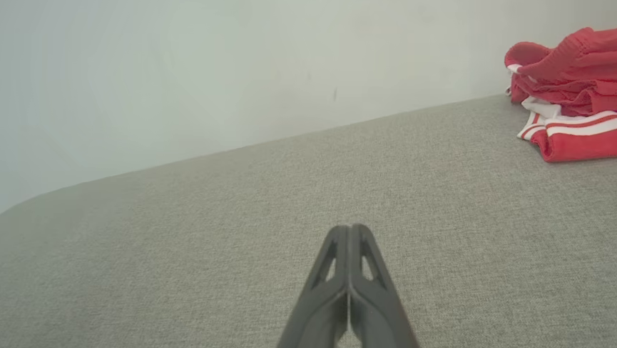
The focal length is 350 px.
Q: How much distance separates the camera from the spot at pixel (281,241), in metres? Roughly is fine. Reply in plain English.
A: In camera coordinates, the spot at pixel (281,241) has a depth of 0.26 metres.
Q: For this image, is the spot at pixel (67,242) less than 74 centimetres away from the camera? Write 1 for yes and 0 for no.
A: 1
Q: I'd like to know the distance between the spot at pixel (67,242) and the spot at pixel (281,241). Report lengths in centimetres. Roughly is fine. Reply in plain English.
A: The distance separating the spot at pixel (67,242) and the spot at pixel (281,241) is roughly 22 centimetres.
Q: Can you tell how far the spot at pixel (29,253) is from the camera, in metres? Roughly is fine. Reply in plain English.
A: In camera coordinates, the spot at pixel (29,253) has a depth of 0.36 metres.
